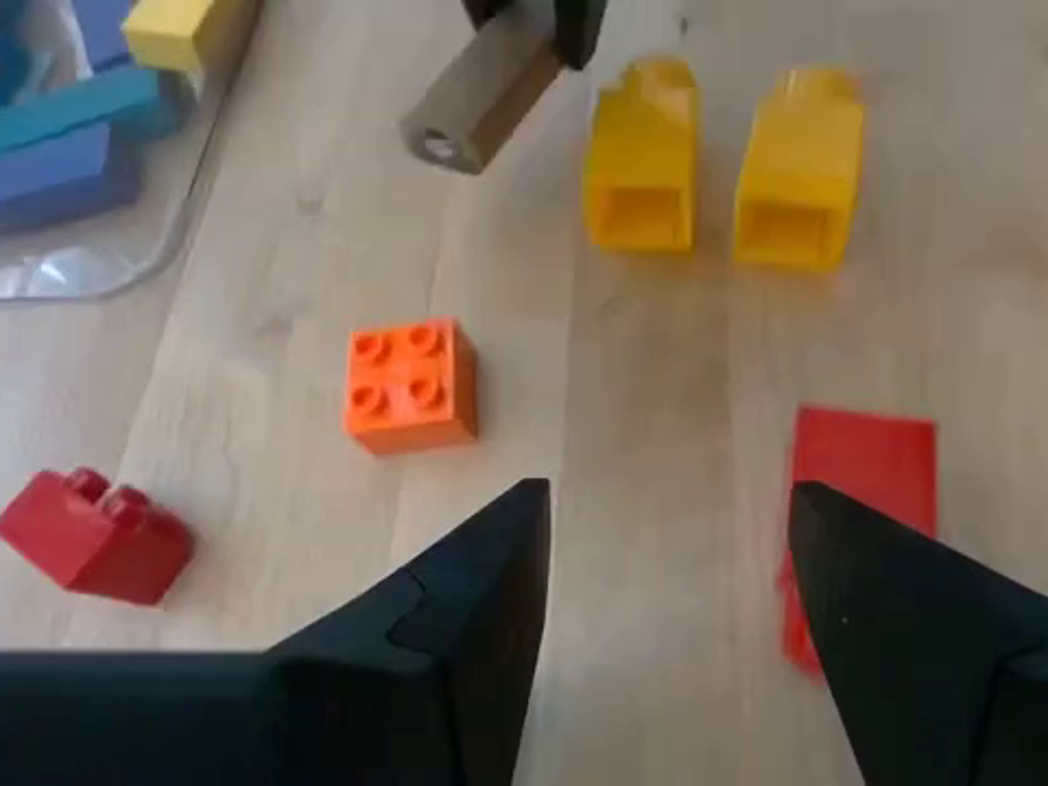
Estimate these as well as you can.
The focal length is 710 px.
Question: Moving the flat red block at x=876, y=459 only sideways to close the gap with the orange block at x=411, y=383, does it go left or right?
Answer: left

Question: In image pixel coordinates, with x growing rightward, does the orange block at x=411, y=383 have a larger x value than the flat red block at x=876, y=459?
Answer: no

